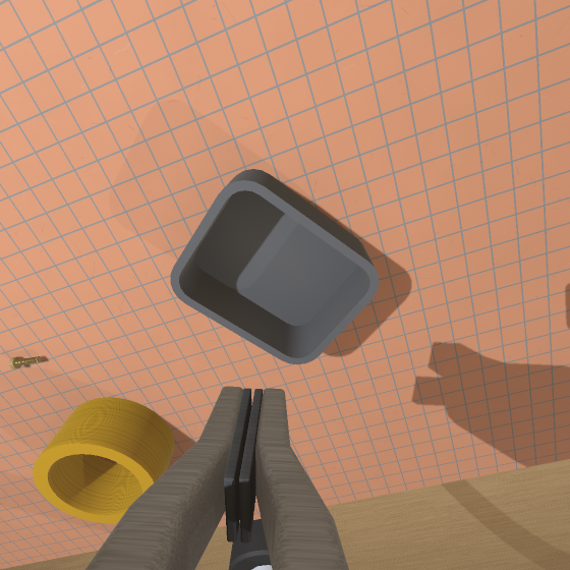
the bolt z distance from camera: 11 in.
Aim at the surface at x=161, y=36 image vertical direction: Up.
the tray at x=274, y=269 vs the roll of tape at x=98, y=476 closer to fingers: The tray.
